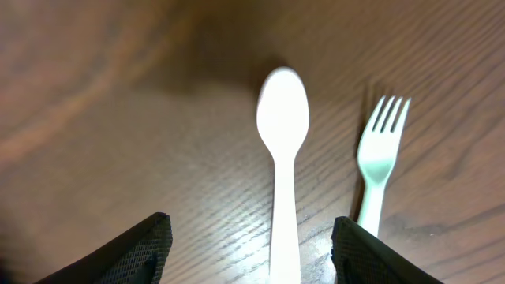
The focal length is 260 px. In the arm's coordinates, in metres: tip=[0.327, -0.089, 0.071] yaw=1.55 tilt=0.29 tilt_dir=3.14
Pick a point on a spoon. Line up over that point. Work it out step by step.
Spoon: at (282, 103)
Where the gripper would land: (251, 173)
Gap right in the image ≈ 0.020 m
Gap up in the image ≈ 0.048 m
Image right, in the arm's axes = (cos(yaw), sin(yaw)) = (cos(1.55), sin(1.55)) = (0.021, 1.000)
Image up, in the arm's axes = (-sin(yaw), cos(yaw)) = (-1.000, 0.021)
Move = gap right × image right + gap up × image up = 0.020 × (0.021, 1.000) + 0.048 × (-1.000, 0.021) = (-0.048, 0.021) m
New position = tip + move = (0.327, -0.089) + (-0.048, 0.021) = (0.279, -0.068) m
Length of the move = √((-0.048)² + 0.021²) = 0.052 m
Already lined up (within 0.02 m)? 0.052 ≥ 0.02, so no
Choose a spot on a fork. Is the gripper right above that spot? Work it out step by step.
Fork: at (379, 143)
Where the gripper would land: (251, 173)
Gap right in the image ≈ 0.086 m
Gap up in the image ≈ 0.023 m
Image right, in the arm's axes = (cos(yaw), sin(yaw)) = (cos(1.55), sin(1.55)) = (0.021, 1.000)
Image up, in the arm's axes = (-sin(yaw), cos(yaw)) = (-1.000, 0.021)
Move = gap right × image right + gap up × image up = 0.086 × (0.021, 1.000) + 0.023 × (-1.000, 0.021) = (-0.021, 0.086) m
New position = tip + move = (0.327, -0.089) + (-0.021, 0.086) = (0.306, -0.003) m
Length of the move = √((-0.021)² + 0.086²) = 0.089 m
Lined up (within 0.02 m)? 0.089 ≥ 0.02, so no
